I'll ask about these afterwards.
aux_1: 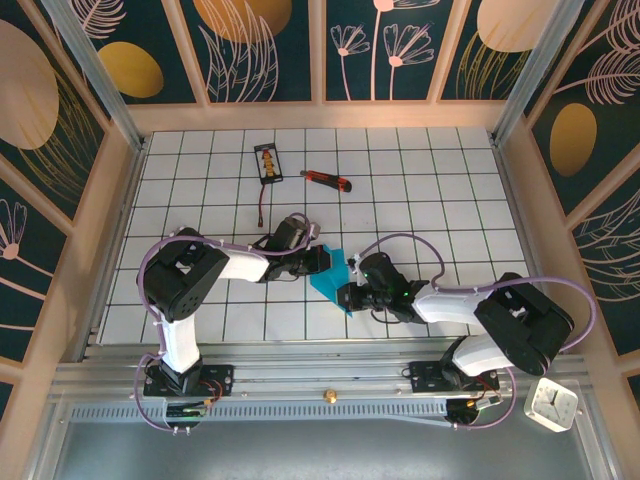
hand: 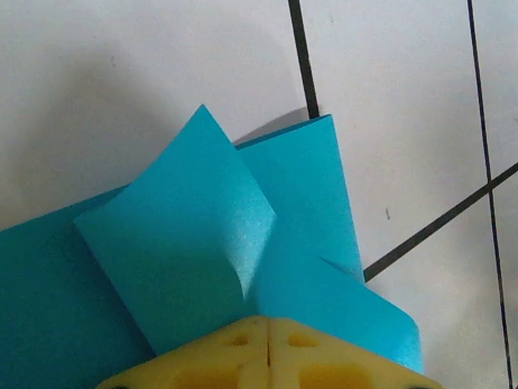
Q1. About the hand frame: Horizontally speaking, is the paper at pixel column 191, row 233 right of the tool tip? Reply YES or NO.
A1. NO

